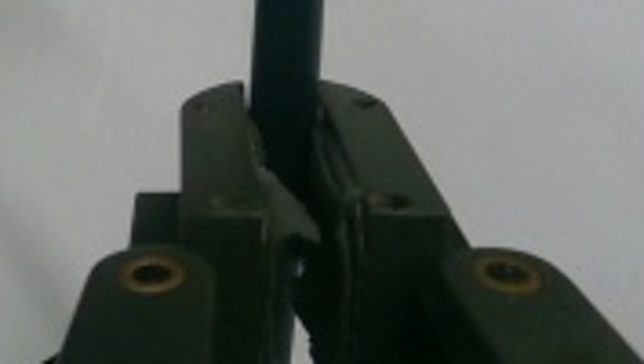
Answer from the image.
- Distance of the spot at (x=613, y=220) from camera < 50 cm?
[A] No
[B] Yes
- B
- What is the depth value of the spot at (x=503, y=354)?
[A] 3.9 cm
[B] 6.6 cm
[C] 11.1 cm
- B
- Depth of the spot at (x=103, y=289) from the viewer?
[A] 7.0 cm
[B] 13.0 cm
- A
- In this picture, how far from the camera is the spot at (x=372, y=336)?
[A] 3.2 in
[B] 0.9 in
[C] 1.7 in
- A
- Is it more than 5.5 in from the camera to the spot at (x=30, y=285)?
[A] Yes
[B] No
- A
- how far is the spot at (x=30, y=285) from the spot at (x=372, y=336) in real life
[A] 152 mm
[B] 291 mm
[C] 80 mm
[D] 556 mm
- A
